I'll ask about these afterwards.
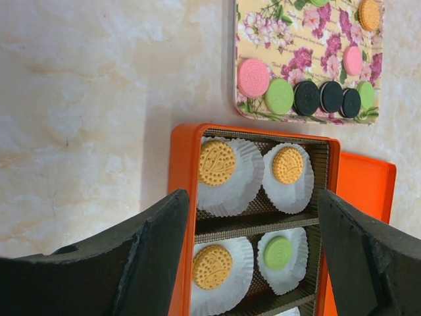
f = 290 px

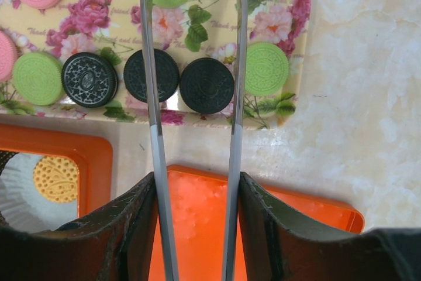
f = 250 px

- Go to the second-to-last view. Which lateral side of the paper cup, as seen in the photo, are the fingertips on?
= left
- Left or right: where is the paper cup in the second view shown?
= left
